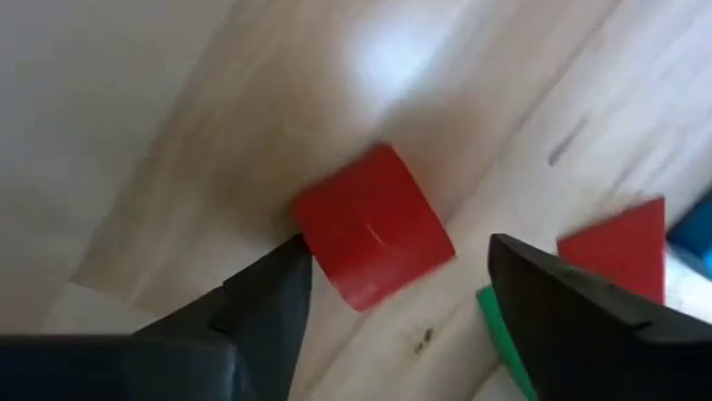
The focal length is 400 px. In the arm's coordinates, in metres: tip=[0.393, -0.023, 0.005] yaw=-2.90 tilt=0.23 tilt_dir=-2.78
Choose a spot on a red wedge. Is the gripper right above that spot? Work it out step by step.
Red wedge: at (614, 258)
Where the gripper would land: (404, 251)
Offset right in the picture ≈ 0.068 m
Offset up in the picture ≈ -0.009 m
Picture right, in the arm's axes = (cos(yaw), sin(yaw)) = (cos(-2.90), sin(-2.90)) = (-0.971, -0.239)
Picture up, in the arm's axes = (-sin(yaw), cos(yaw)) = (0.239, -0.971)
Move = offset right × picture right + offset up × picture up = 0.068 × (-0.971, -0.239) + (-0.009) × (0.239, -0.971) = (-0.068, -0.008) m
Target = tip + move = (0.393, -0.023) + (-0.068, -0.008) = (0.325, -0.031) m
Distance to move = √((-0.068)² + (-0.008)²) = 0.068 m
Lined up (within 0.02 m)? 0.068 ≥ 0.02, so no
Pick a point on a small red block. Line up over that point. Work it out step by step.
Small red block: at (373, 228)
Where the gripper would land: (404, 251)
Offset right in the picture ≈ -0.011 m
Offset up in the picture ≈ 0.012 m
Picture right, in the arm's axes = (cos(yaw), sin(yaw)) = (cos(-2.90), sin(-2.90)) = (-0.971, -0.239)
Picture up, in the arm's axes = (-sin(yaw), cos(yaw)) = (0.239, -0.971)
Move = offset right × picture right + offset up × picture up = -0.011 × (-0.971, -0.239) + 0.012 × (0.239, -0.971) = (0.014, -0.009) m
Target = tip + move = (0.393, -0.023) + (0.014, -0.009) = (0.407, -0.032) m
Distance to move = √(0.014² + (-0.009)²) = 0.017 m
Lined up before the move (within 0.02 m)? 0.017 < 0.02, so yes
